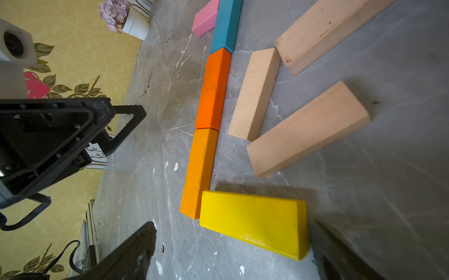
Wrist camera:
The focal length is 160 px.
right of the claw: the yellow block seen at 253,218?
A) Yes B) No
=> A)
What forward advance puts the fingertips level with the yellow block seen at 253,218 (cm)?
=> 1.5 cm.
